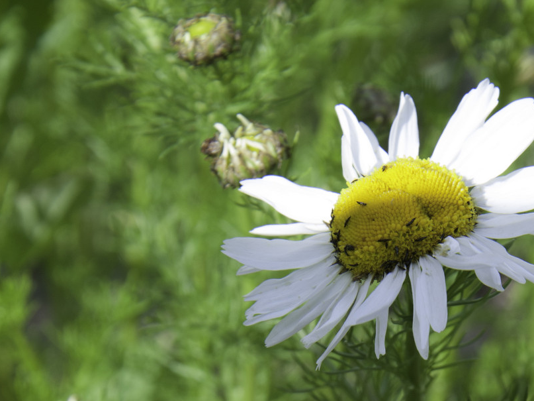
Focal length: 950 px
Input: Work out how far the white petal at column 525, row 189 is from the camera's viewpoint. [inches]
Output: It's about 4.0 in away.
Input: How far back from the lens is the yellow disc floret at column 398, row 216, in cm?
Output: Estimated at 10.0 cm.
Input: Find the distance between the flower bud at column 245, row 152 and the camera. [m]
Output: Approximately 0.113 m.
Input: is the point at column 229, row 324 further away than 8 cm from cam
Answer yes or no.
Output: Yes
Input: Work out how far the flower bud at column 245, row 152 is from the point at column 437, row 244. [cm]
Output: The distance is about 2.8 cm.
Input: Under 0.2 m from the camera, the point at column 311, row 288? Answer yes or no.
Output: Yes
